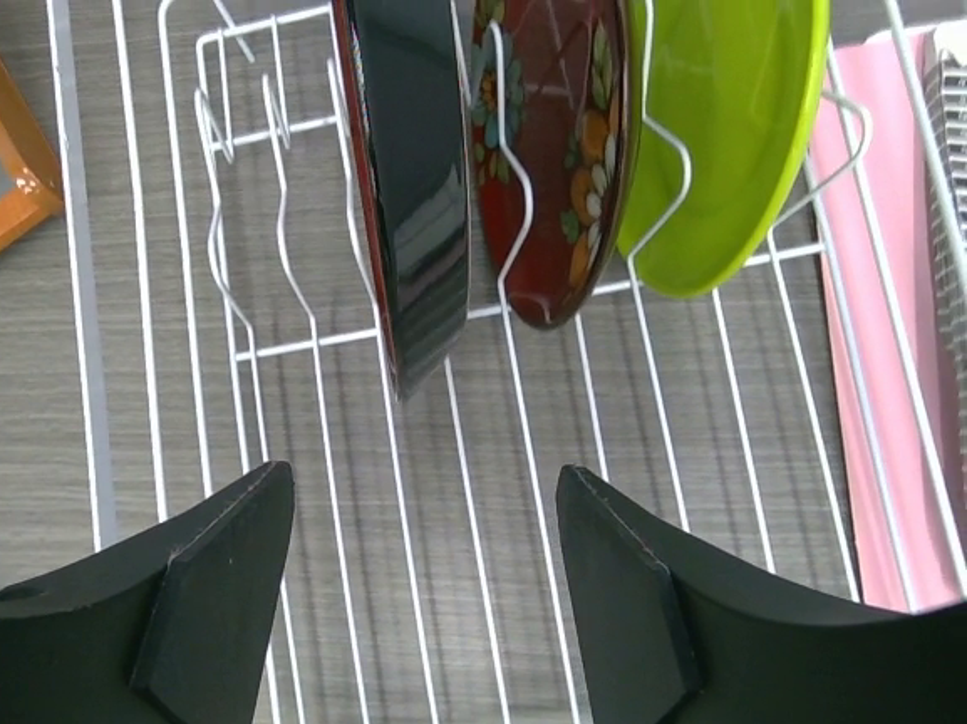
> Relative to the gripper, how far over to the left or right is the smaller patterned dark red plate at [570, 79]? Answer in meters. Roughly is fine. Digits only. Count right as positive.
+0.05
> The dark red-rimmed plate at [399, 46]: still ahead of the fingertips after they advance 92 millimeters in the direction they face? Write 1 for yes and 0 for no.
0
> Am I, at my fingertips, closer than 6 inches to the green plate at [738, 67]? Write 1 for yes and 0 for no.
0
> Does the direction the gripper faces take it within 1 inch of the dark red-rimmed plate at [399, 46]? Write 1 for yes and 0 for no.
0
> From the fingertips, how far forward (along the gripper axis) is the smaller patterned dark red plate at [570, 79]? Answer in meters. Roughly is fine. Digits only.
0.15
